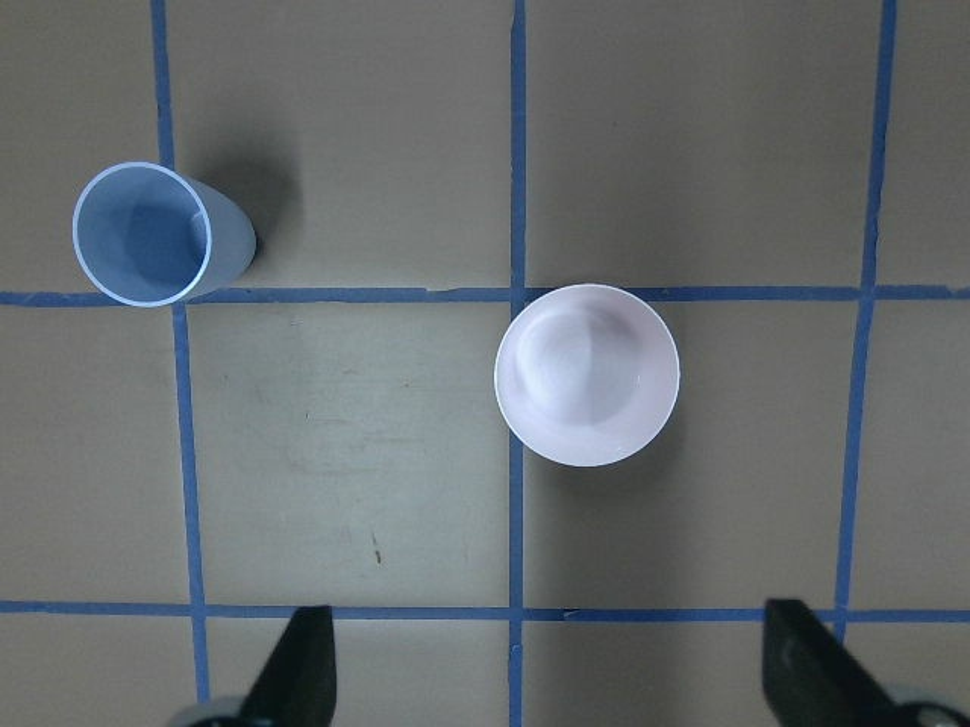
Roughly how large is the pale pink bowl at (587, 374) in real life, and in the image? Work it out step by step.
Real size ≈ 12.0 cm
Edges: (558, 463), (616, 287)
Size in pixels = sqrt((616 - 558)^2 + (463 - 287)^2) = 185 px
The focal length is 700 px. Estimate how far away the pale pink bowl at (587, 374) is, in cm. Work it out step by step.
Depth = focal length * real size / size in pixels = 700 * 12.0 / 185 = 45.4 cm
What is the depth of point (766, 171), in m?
0.469
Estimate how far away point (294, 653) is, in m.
0.125
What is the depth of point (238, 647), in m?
0.531
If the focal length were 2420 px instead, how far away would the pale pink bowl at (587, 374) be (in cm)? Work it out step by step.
Depth = focal length * real size / size in pixels = 2420 * 12.0 / 185 = 157.0 cm
